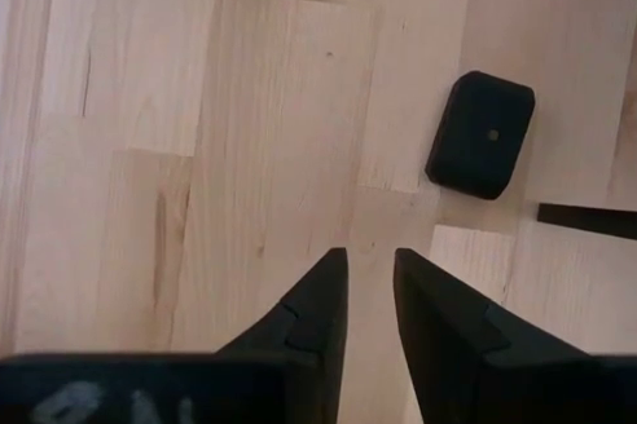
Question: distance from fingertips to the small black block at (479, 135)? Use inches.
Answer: 5.3 in

